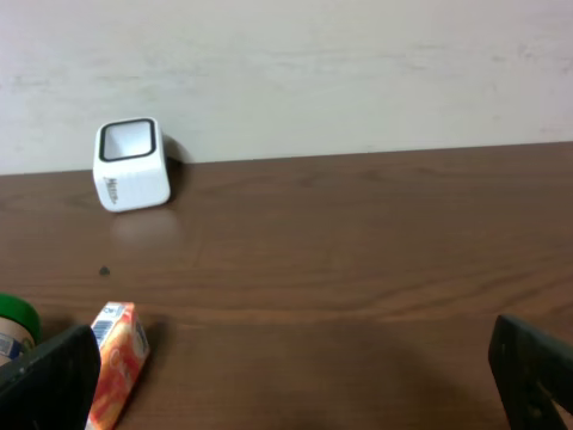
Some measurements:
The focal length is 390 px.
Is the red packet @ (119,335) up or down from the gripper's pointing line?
Go down.
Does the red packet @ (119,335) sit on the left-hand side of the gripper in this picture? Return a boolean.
true
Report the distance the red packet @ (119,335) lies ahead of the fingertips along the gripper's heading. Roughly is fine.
Looks like 13 cm.
